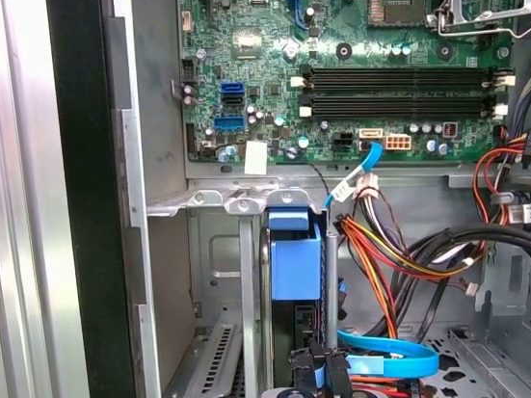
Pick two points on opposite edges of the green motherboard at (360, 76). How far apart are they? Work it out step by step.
Actual size ≈ 23.1 cm
Opposite edges: (183, 76), (494, 76)
Size in the image = 494 − 183 = 311 px
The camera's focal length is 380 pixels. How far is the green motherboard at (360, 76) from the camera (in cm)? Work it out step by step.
Distance from the camera = focal length × actual size ÷ size in the image = 380 × 23.1 ÷ 311 = 28.2 cm
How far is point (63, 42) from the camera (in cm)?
13.4
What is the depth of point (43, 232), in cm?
32.5
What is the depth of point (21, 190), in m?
0.319
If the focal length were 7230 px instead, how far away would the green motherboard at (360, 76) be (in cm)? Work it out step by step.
Distance from the camera = focal length × actual size ÷ size in the image = 7230 × 23.1 ÷ 311 = 537.0 cm
